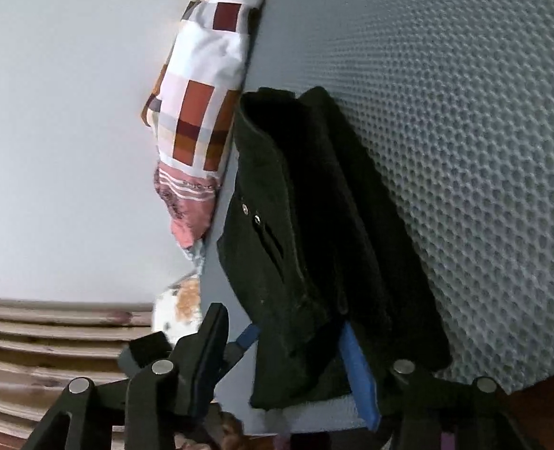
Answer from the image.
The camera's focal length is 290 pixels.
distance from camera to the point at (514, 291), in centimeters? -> Depth: 8 cm.
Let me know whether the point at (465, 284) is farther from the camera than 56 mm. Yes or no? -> Yes.
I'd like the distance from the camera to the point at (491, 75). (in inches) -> Around 3 in.
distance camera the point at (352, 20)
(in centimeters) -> Depth: 17 cm.
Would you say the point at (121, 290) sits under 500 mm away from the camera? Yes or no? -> No.
